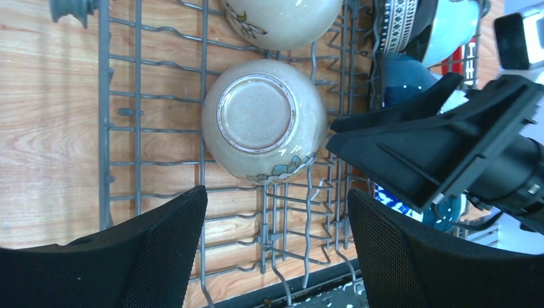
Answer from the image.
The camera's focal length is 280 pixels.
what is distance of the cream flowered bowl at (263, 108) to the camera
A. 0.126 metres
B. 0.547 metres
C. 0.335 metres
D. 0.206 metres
D.
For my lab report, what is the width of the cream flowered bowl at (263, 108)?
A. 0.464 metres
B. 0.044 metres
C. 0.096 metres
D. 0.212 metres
C.
